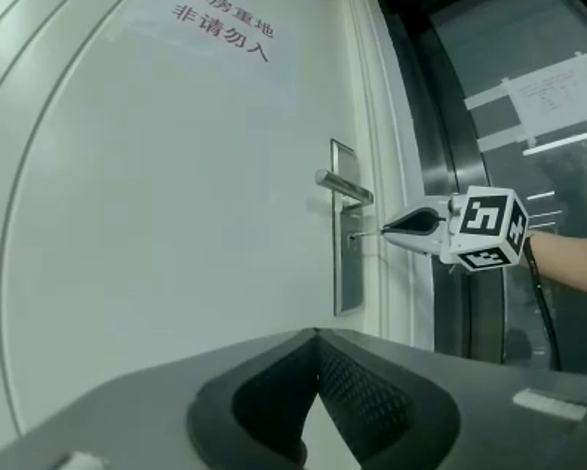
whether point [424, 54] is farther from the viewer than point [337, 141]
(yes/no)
yes

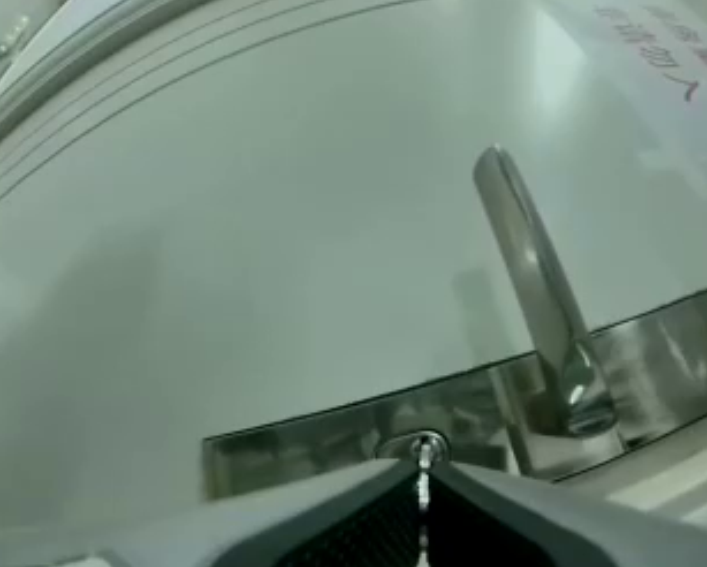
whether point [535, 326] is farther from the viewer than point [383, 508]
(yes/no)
yes

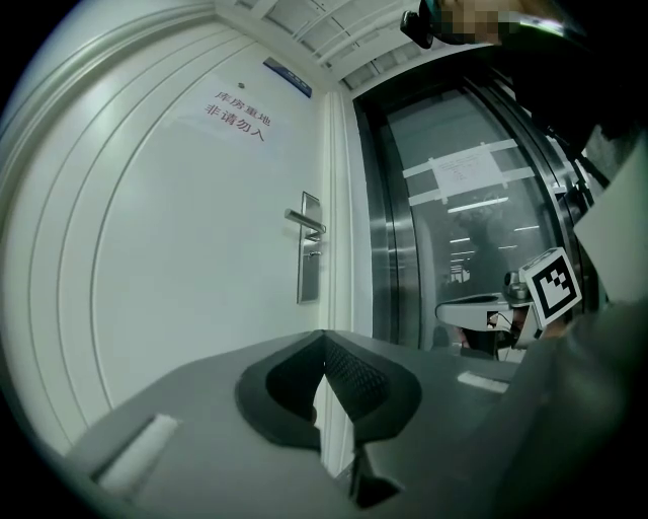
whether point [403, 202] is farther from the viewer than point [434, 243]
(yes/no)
yes

